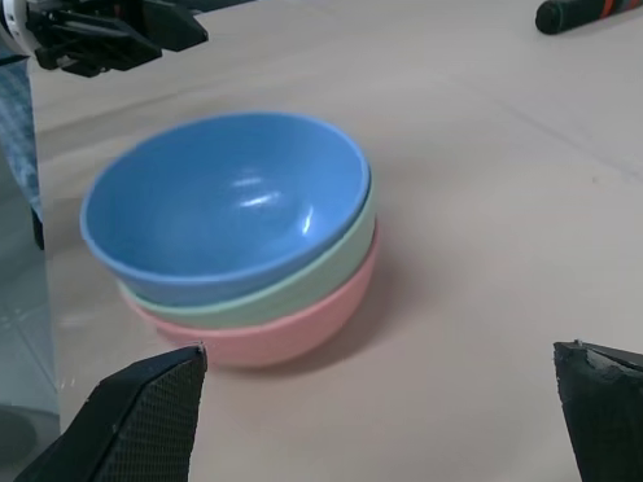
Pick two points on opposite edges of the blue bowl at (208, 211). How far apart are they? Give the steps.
Real span ≈ 13.6 cm
Opposite edges: (93, 253), (364, 155)
Span in pixels = √((364 - 93)² + (253 - 155)²) = 288 px
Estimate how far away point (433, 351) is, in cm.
27.8
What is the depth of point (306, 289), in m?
0.22
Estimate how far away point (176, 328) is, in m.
0.23
